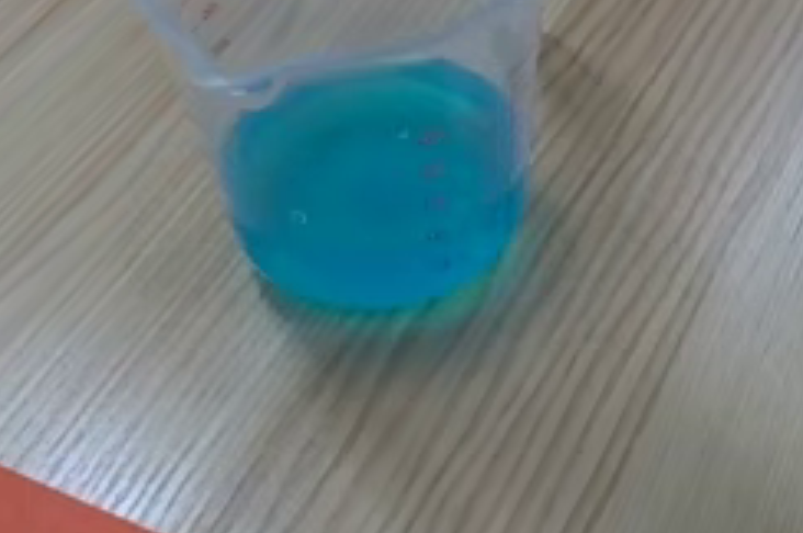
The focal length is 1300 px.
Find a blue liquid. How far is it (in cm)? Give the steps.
Location: (373, 182)
Edge pixels: (236, 222), (522, 158)
Size in the image = √((522 - 236)² + (222 - 158)²) = 293 px
Physical size ≈ 6.8 cm
Distance from the camera = focal length · physical size / size in the image = 1300 · 6.8 / 293 = 30.2 cm
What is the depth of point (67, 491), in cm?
29.6
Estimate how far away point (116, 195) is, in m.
0.367
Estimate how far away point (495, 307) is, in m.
0.317
